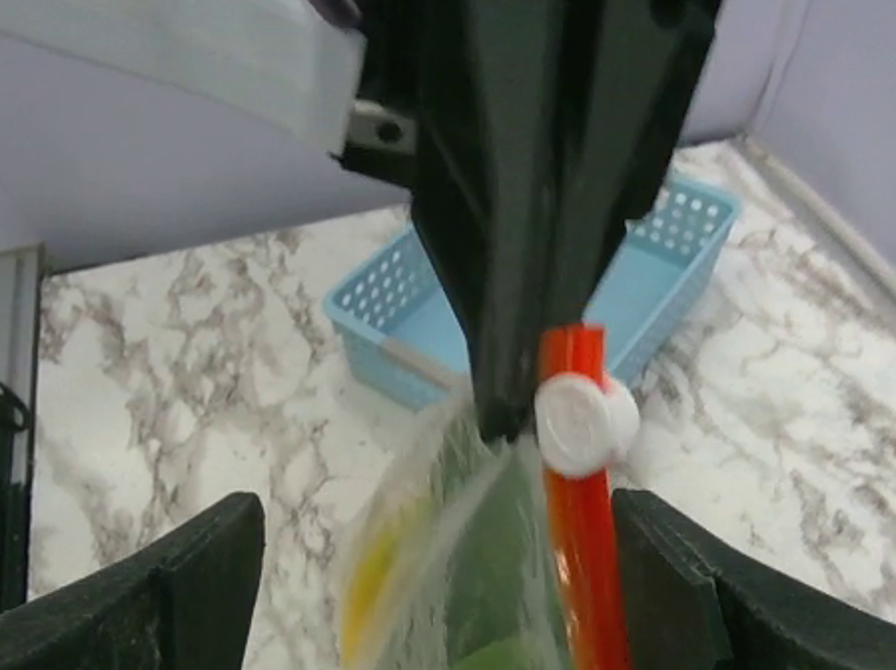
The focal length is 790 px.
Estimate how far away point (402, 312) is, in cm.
66.2
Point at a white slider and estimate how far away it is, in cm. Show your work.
Location: (587, 425)
Edges: (537, 425), (639, 425)
Size in the image = 639 − 537 = 102 px
Actual size ≈ 1.6 cm
Depth = focal length × actual size ÷ size in the image = 790 × 1.6 ÷ 102 = 12.4 cm
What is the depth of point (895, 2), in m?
0.639
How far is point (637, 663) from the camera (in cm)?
12.7
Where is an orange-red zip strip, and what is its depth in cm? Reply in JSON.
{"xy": [591, 605], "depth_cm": 12.5}
